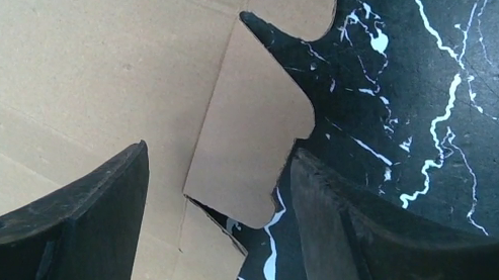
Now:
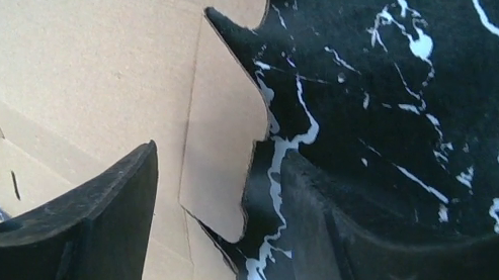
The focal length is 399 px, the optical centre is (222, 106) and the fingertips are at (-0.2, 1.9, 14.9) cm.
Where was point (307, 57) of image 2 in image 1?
[284, 48]
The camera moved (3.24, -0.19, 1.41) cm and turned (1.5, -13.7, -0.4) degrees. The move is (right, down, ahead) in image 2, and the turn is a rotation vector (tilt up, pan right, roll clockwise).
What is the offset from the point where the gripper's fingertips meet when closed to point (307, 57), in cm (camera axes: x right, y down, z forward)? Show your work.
In image 1: (284, 48)
Lens distortion: small
Corrected for the turn = (284, 48) rotated by (-1.5, 13.7, 0.4) degrees = (388, 56)
Disparity in x = 388 − 307 = 81 px
Pixels from centre = 388 − 222 = 166 px
Depth = (focal length × move right − pixels from centre × move ahead) / disparity = (399 × 3.24 − 166 × 1.41) / 81 = (1292.76 − 234.06) / 81 = 1058.7 / 81 = 13.1 cm
Right of the camera = (x − centre x) × depth / focal length = (307 − 222) × 13.1 / 399 = 2.8 cm
Down from the camera = (y − centre y) × depth / focal length = (57 − 106) × 13.1 / 399 = -1.6 cm
From the fingertips = (right, down, depth) − fingertips = (2.8, -1.6, 13.1) − (-0.2, 1.9, 14.9) = (3.0, -3.5, -1.8) cm
If I closed now, would that point be between the fingertips? no
